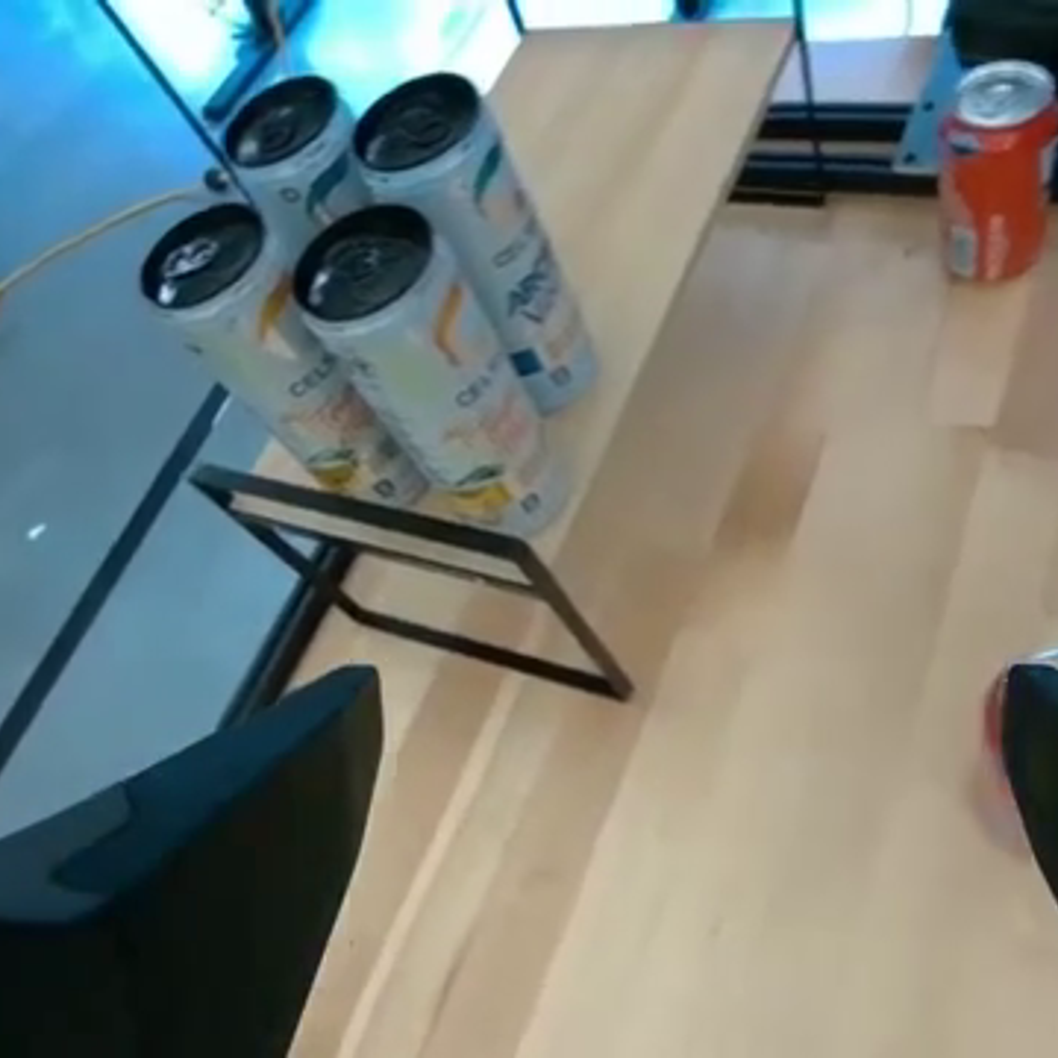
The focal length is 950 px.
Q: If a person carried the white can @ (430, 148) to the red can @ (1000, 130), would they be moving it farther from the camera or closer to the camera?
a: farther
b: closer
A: a
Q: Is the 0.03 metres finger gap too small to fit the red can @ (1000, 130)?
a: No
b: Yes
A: b
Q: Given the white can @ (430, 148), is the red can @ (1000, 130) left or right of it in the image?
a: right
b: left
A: a
